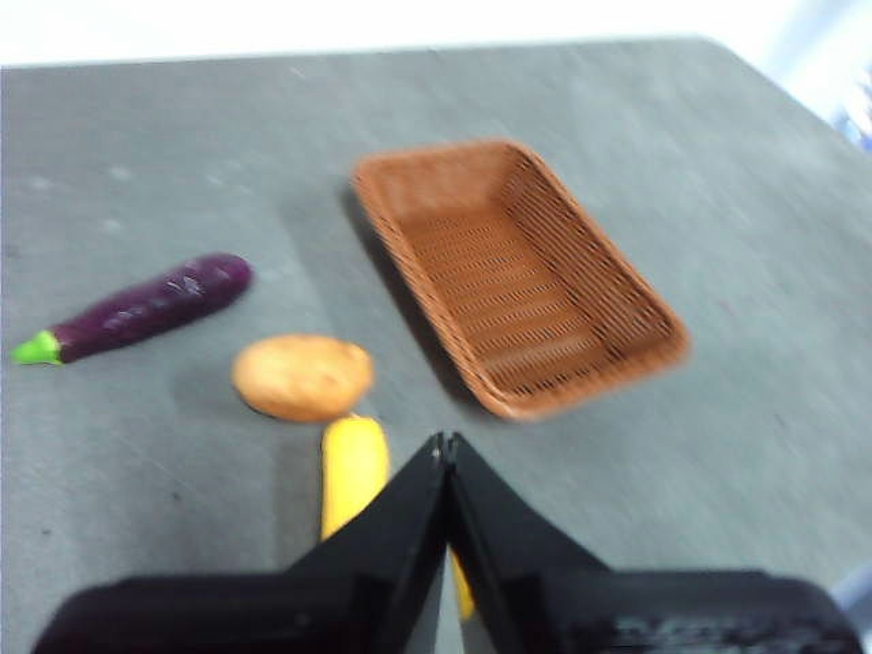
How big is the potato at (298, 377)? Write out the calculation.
Actual size ≈ 9.2 cm
Edges: (233, 377), (372, 377)
Size in pixels = 372 - 233 = 139 px
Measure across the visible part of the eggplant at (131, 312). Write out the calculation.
Actual size ≈ 3.8 cm
Edges: (122, 290), (143, 340)
Size in pixels = sqrt((143 - 122)^2 + (340 - 290)^2) = 54 px
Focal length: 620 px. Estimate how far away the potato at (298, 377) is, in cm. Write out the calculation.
Distance = focal length * actual size / size in pixels = 620 * 9.2 / 139 = 41.0 cm
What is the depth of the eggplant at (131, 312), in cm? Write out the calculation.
Distance = focal length * actual size / size in pixels = 620 * 3.8 / 54 = 43.6 cm
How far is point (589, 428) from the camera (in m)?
0.496
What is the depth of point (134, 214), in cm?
54.8
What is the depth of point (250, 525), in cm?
39.7
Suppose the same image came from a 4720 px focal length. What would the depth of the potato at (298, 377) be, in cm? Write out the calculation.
Distance = focal length * actual size / size in pixels = 4720 * 9.2 / 139 = 312.4 cm
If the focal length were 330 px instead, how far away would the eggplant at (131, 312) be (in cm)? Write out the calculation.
Distance = focal length * actual size / size in pixels = 330 * 3.8 / 54 = 23.2 cm
